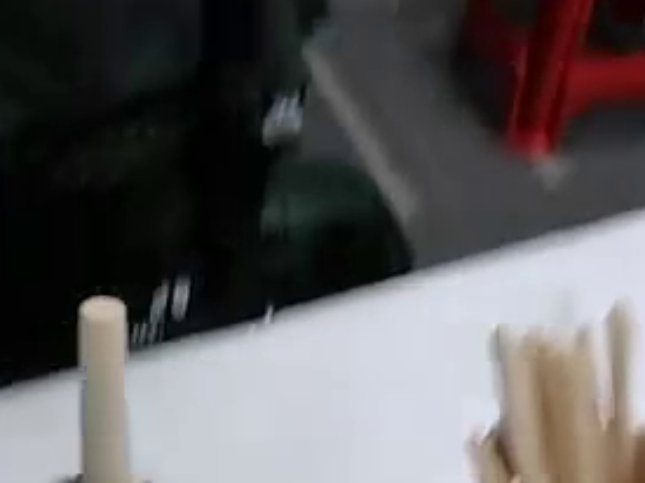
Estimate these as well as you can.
What distance separates the point at <343, 104> from the camera (centimetres)? Roughly is fine. Return JSON. Answer: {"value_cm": 163}
Which is closer to the camera if you compare the point at <158, 441> and the point at <500, 200>? Return JSON. Answer: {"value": "point at <158, 441>"}
What's the depth to the point at <247, 413> (centimetres)? Roughly is fine. Return JSON. Answer: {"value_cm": 43}
Give the 3D distance separating the point at <378, 409> and the point at <500, 200>. (Unit: centimetres) Roughly is fine. Return JSON. Answer: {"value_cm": 113}
How far away from the viewer does the point at <413, 41> sit (centimetres)? Roughly is fine. Return JSON. Answer: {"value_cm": 171}
Camera distance of the point at <399, 327> (centimetres)? Roughly is fine. Return JSON. Answer: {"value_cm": 46}
Please estimate how far the point at <413, 41> lies from the point at <343, 104>. (Unit: centimetres) Roughly is fine. Return JSON. Answer: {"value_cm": 17}
